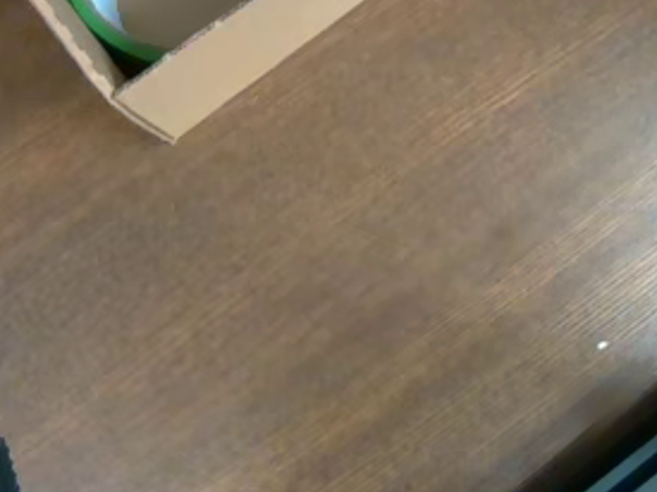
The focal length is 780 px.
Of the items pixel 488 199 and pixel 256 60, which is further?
pixel 488 199

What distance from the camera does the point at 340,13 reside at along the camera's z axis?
1.103 feet

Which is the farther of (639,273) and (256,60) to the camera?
(639,273)

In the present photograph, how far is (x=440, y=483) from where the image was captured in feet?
1.14

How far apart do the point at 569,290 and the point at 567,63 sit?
0.10 metres

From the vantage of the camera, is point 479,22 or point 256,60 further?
point 479,22

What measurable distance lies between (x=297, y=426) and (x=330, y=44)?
16.9cm

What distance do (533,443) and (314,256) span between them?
0.423 ft

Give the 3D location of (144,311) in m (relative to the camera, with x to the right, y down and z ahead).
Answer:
(-0.078, 0.028, 0.346)

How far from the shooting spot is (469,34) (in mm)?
344

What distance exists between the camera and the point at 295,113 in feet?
1.13

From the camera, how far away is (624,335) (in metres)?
0.34

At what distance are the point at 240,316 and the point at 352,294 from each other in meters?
0.05

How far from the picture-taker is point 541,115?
1.129 feet

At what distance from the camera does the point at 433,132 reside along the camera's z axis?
1.130 ft

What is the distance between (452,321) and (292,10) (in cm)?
15.1

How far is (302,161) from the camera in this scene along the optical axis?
0.34 meters

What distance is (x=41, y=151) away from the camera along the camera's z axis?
346 mm

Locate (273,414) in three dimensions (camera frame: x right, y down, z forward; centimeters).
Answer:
(-2.3, 7.3, 34.7)

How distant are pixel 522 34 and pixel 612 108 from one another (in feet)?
0.18

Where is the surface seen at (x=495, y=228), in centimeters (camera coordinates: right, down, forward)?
(7.6, -0.8, 34.5)
